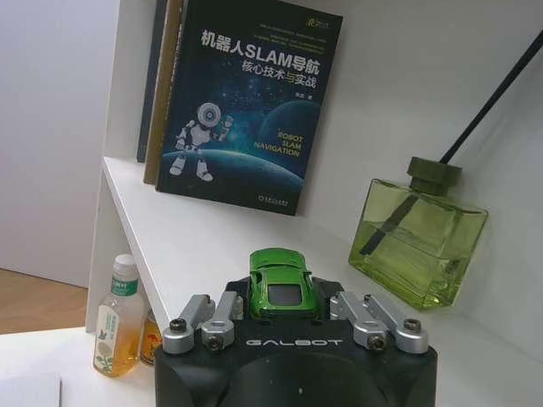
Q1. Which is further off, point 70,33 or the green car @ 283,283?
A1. point 70,33

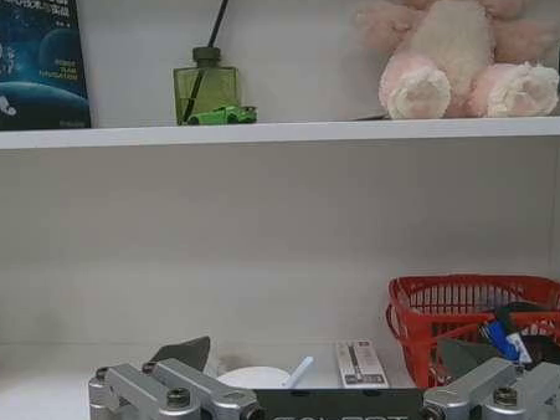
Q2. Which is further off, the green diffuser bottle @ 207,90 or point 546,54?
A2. the green diffuser bottle @ 207,90

